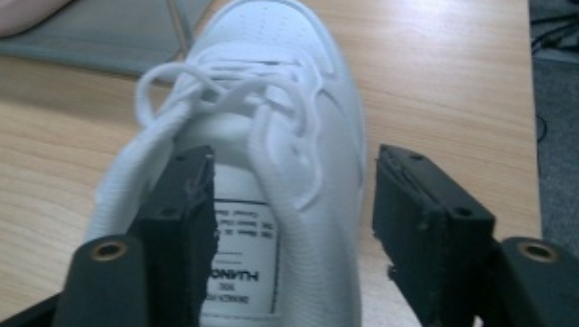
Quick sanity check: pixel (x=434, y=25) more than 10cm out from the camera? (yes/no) yes
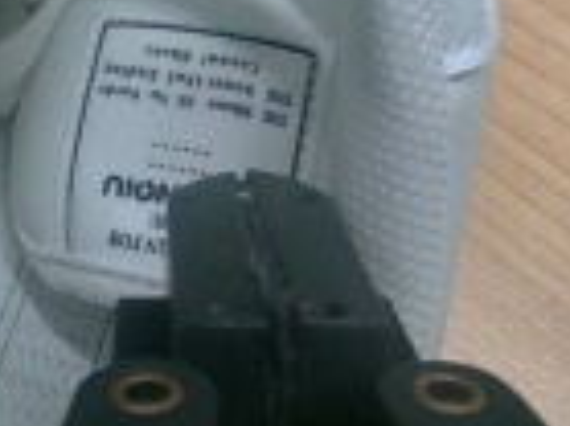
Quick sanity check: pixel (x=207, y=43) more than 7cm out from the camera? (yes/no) yes
